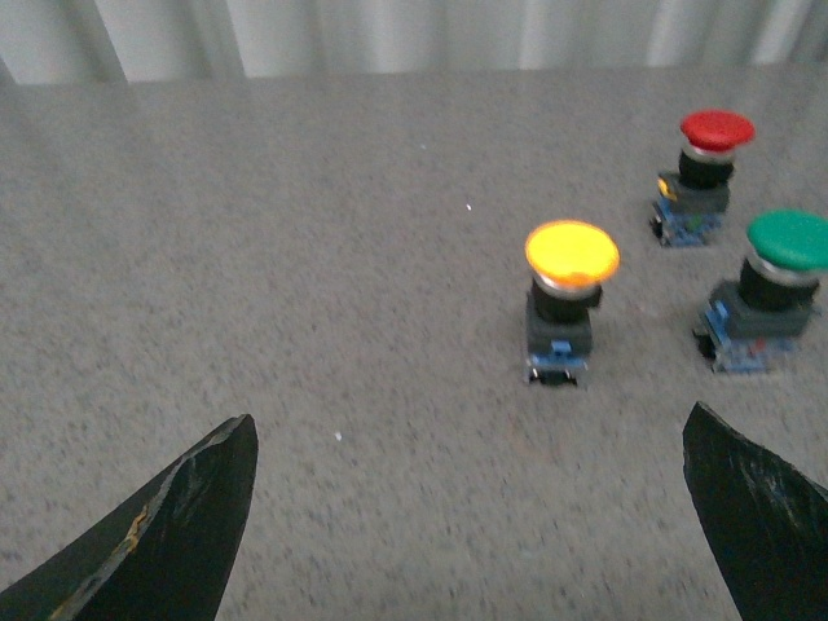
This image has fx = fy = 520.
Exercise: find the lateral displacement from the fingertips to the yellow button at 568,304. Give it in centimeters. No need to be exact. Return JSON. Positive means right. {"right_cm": 6}
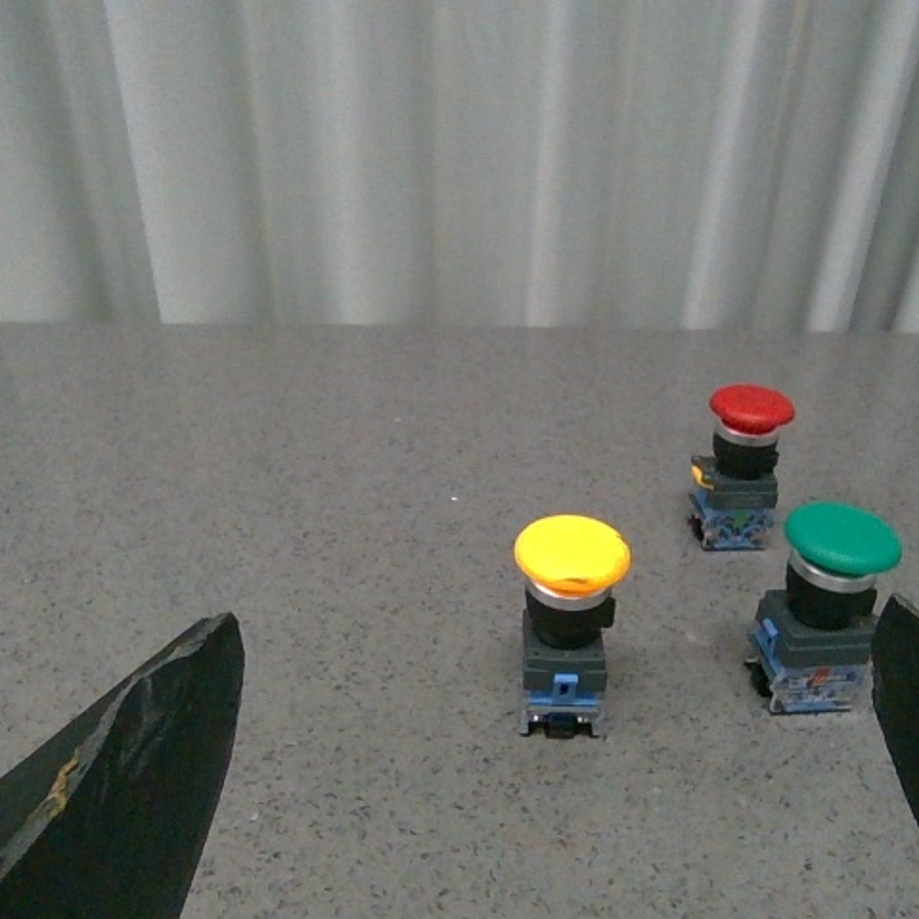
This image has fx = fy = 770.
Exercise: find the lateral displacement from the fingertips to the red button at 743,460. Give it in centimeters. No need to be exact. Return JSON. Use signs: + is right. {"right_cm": 12}
